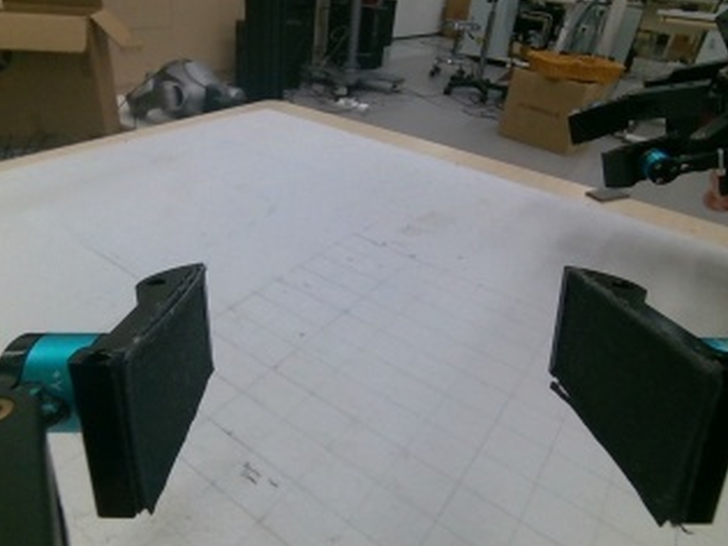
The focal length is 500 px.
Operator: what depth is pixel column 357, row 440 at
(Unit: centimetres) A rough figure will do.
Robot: 20 cm.
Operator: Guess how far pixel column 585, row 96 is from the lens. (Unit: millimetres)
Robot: 2501 mm.
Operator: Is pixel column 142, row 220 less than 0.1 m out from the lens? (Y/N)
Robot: N.
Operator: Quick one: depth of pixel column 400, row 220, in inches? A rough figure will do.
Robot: 15 in.
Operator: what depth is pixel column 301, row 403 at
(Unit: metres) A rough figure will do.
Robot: 0.22 m.
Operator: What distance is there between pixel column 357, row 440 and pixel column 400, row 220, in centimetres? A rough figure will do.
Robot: 21 cm.
